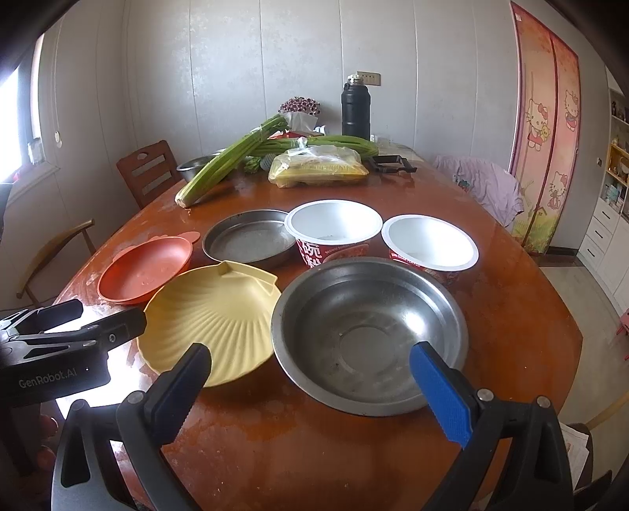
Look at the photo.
point (x=489, y=376) z distance from camera ... 157 mm
point (x=489, y=376) to point (x=240, y=136) dist ... 1372 mm
point-to-point distance point (x=462, y=129)–point (x=166, y=252) ... 1503 mm
point (x=403, y=155) distance from point (x=435, y=269) ... 766 mm
point (x=435, y=269) distance from lens ... 193 mm
depth order point (x=240, y=136) vs point (x=166, y=252) - farther ... Point (x=240, y=136)
point (x=403, y=155) depth estimate ... 775 mm
